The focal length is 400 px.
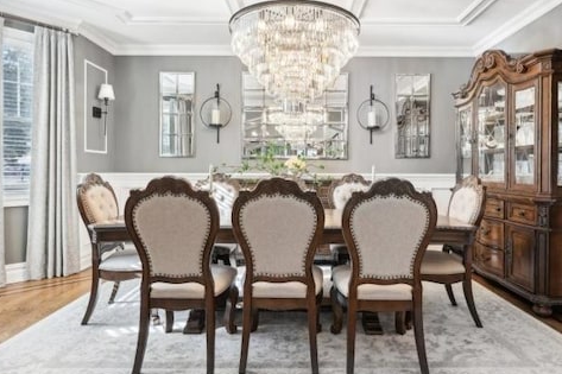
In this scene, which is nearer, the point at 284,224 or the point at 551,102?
the point at 284,224

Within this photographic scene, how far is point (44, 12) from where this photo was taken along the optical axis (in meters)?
4.02

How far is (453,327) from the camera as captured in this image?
273cm

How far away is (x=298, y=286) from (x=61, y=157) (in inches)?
123

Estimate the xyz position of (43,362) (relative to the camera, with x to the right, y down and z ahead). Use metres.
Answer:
(-1.30, 0.96, 2.30)

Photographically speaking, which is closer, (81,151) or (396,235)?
(396,235)

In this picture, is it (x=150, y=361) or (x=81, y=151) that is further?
(x=81, y=151)

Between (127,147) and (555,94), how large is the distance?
15.4 ft

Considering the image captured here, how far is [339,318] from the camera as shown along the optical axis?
263 centimetres

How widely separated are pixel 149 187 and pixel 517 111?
3.06 metres

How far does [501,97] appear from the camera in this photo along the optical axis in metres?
3.58

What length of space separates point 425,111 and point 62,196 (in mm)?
4289

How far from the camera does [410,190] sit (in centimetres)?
201

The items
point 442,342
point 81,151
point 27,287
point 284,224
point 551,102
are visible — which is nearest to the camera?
point 284,224

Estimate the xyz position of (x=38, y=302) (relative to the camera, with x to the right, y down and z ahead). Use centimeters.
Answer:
(-195, 93, 336)

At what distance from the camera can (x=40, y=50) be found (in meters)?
4.01

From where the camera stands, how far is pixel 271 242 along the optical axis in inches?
81.4

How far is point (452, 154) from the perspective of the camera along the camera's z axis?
5.13 meters

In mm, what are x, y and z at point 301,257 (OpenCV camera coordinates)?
(107, 359, 2086)

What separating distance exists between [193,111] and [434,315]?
12.2 feet

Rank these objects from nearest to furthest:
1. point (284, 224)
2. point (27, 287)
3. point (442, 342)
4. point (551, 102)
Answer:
point (284, 224)
point (442, 342)
point (551, 102)
point (27, 287)

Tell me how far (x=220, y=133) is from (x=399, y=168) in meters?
2.35

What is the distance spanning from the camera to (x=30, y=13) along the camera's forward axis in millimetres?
3971
